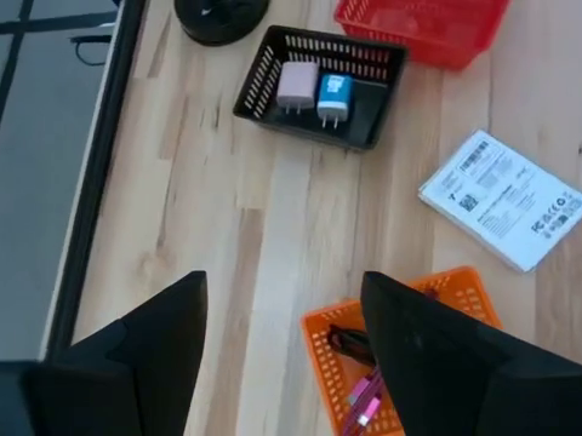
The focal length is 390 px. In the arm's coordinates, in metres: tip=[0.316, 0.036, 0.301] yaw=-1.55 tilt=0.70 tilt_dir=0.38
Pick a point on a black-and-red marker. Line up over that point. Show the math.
Black-and-red marker: at (348, 343)
Going straight down, the gripper lands at: (349, 328)
Offset right in the picture ≈ 0.000 m
Offset up in the picture ≈ -0.014 m
Picture right, in the arm's axes = (cos(yaw), sin(yaw)) = (cos(-1.55), sin(-1.55)) = (0.021, -1.000)
Picture up, in the arm's axes = (-sin(yaw), cos(yaw)) = (1.000, 0.021)
Move = offset right · picture right + offset up · picture up = 0.000 · (0.021, -1.000) + (-0.014) · (1.000, 0.021) = (-0.014, 0.000) m
Target = tip + move = (0.316, 0.036) + (-0.014, 0.000) = (0.302, 0.036) m
Distance to move = √((-0.014)² + 0.000²) = 0.014 m
Already lined up (within 0.02 m)? 0.014 < 0.02, so yes
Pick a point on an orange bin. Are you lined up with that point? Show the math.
Orange bin: at (455, 291)
Going straight down, the gripper lands at: (349, 328)
Offset right in the picture ≈ 0.098 m
Offset up in the picture ≈ 0.031 m
Picture right, in the arm's axes = (cos(yaw), sin(yaw)) = (cos(-1.55), sin(-1.55)) = (0.021, -1.000)
Picture up, in the arm's axes = (-sin(yaw), cos(yaw)) = (1.000, 0.021)
Move = offset right · picture right + offset up · picture up = 0.098 · (0.021, -1.000) + 0.031 · (1.000, 0.021) = (0.033, -0.097) m
Target = tip + move = (0.316, 0.036) + (0.033, -0.097) = (0.349, -0.061) m
Distance to move = √(0.033² + (-0.097)²) = 0.102 m
Lined up (within 0.02 m)? 0.102 ≥ 0.02, so no
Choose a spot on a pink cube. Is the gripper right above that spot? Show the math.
Pink cube: at (294, 84)
Going straight down, the gripper lands at: (349, 328)
Offset right in the picture ≈ -0.040 m
Offset up in the picture ≈ 0.263 m
Picture right, in the arm's axes = (cos(yaw), sin(yaw)) = (cos(-1.55), sin(-1.55)) = (0.021, -1.000)
Picture up, in the arm's axes = (-sin(yaw), cos(yaw)) = (1.000, 0.021)
Move = offset right · picture right + offset up · picture up = -0.040 · (0.021, -1.000) + 0.263 · (1.000, 0.021) = (0.262, 0.046) m
Target = tip + move = (0.316, 0.036) + (0.262, 0.046) = (0.578, 0.082) m
Distance to move = √(0.262² + 0.046²) = 0.266 m
Lined up (within 0.02 m)? 0.266 ≥ 0.02, so no
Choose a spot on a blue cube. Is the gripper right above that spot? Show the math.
Blue cube: at (332, 98)
Going straight down, the gripper lands at: (349, 328)
Offset right in the picture ≈ 0.002 m
Offset up in the picture ≈ 0.234 m
Picture right, in the arm's axes = (cos(yaw), sin(yaw)) = (cos(-1.55), sin(-1.55)) = (0.021, -1.000)
Picture up, in the arm's axes = (-sin(yaw), cos(yaw)) = (1.000, 0.021)
Move = offset right · picture right + offset up · picture up = 0.002 · (0.021, -1.000) + 0.234 · (1.000, 0.021) = (0.234, 0.003) m
Target = tip + move = (0.316, 0.036) + (0.234, 0.003) = (0.550, 0.039) m
Distance to move = √(0.234² + 0.003²) = 0.234 m
Lined up (within 0.02 m)? 0.234 ≥ 0.02, so no
